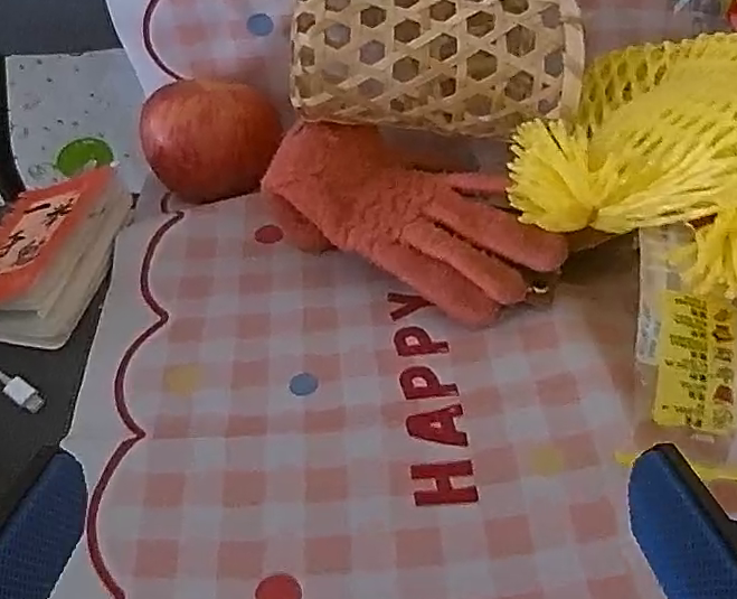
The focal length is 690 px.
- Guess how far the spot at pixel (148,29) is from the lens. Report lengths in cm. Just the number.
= 36.2
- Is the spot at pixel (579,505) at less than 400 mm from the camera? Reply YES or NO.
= YES
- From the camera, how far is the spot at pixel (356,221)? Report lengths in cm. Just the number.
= 31.1
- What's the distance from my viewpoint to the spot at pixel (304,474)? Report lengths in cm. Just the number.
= 24.8
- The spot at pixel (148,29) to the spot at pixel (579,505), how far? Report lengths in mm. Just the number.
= 331
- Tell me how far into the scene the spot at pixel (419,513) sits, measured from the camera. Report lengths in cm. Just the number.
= 23.3
